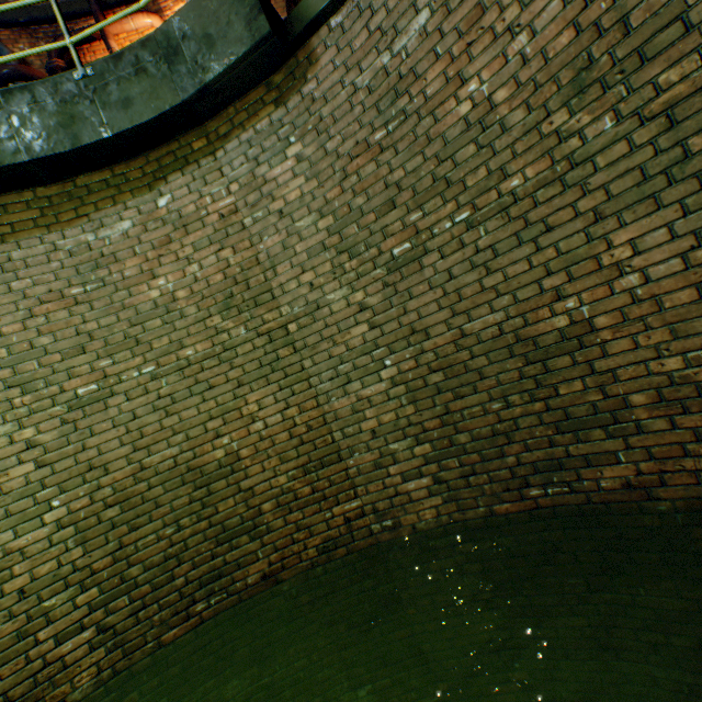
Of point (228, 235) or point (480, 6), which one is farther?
point (228, 235)

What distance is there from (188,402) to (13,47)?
811cm

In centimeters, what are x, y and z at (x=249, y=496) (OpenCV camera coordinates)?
(-96, 137, 331)

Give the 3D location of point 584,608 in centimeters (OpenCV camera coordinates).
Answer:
(181, 200, 272)

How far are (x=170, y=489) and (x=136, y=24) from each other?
26.9ft

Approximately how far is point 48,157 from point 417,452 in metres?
4.13

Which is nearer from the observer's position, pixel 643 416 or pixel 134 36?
pixel 643 416

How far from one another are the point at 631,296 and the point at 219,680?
4462mm

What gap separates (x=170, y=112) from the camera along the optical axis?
3.13 meters

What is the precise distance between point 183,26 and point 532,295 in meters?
3.68

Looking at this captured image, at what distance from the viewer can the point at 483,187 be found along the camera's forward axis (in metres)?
2.53

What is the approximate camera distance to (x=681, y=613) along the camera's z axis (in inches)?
93.8

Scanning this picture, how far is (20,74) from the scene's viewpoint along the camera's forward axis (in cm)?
536

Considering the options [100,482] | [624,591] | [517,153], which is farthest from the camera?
[100,482]

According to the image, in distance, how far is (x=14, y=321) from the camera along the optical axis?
10.2 feet

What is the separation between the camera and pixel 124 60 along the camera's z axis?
3.14m

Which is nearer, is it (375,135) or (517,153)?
(517,153)

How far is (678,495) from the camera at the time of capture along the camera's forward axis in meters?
2.26

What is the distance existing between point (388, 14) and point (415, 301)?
216 centimetres

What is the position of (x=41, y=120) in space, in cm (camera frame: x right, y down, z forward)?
(-271, -202, 307)

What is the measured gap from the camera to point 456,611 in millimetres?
3105

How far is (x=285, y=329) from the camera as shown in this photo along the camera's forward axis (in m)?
3.33

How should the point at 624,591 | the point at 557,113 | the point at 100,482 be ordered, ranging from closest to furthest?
the point at 557,113 < the point at 624,591 < the point at 100,482
